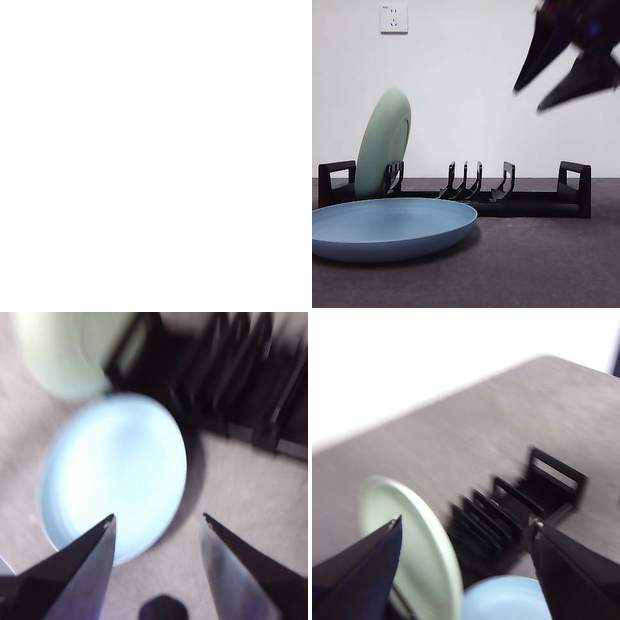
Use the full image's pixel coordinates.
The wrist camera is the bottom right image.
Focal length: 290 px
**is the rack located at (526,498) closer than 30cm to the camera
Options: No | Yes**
No

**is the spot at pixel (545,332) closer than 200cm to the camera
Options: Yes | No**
Yes

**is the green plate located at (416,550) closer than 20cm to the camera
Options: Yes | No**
No

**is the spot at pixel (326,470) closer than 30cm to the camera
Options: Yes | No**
No

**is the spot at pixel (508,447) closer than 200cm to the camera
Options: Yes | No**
Yes

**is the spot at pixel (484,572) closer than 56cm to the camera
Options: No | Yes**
Yes

